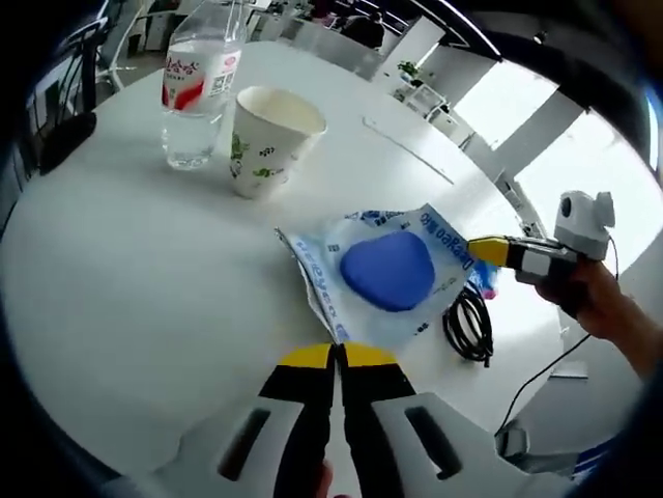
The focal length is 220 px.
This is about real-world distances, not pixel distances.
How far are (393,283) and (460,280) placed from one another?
0.269 ft

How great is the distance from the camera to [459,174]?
23.64 inches

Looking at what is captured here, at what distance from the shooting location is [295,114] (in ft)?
0.508

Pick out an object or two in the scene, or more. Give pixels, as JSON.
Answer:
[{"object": "clear packet", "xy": [378, 272]}, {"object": "black cable coil", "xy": [469, 325]}, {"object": "water bottle", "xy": [197, 93]}, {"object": "white table", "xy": [125, 270]}]

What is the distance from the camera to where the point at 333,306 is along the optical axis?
0.151 metres

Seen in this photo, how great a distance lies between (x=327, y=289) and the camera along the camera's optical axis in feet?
0.516

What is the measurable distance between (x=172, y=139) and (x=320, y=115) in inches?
4.91

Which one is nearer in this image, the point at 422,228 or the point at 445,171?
the point at 422,228

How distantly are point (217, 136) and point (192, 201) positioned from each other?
65mm

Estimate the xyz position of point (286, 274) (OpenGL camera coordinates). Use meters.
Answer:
(-0.038, -0.020, -0.159)

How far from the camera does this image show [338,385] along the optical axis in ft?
0.432

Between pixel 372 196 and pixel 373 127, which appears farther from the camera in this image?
pixel 373 127

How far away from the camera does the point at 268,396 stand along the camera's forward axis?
0.203ft

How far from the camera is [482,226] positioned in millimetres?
464

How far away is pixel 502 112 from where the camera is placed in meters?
2.205

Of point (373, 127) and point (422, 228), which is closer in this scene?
point (422, 228)

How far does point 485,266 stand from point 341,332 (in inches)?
11.96

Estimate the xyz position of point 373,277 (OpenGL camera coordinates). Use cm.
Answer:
(2.9, -2.5, -17.8)
